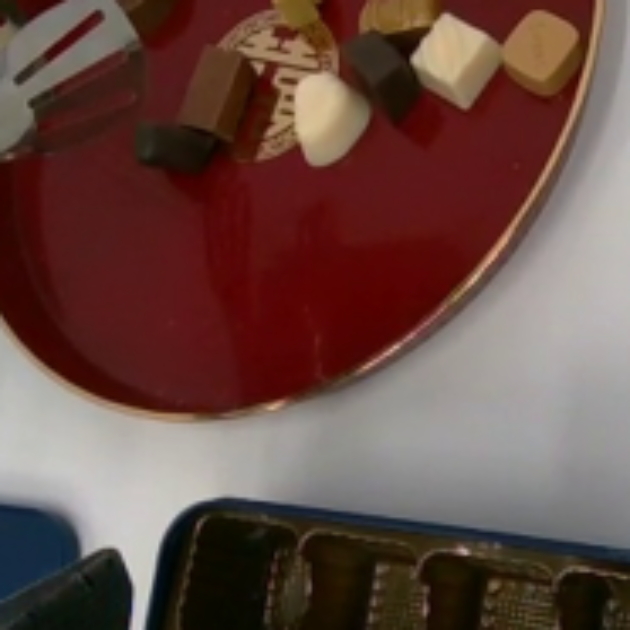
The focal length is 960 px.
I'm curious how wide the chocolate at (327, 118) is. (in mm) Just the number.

29

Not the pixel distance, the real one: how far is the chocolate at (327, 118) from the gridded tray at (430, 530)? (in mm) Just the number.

181

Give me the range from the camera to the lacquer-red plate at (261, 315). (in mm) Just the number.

387

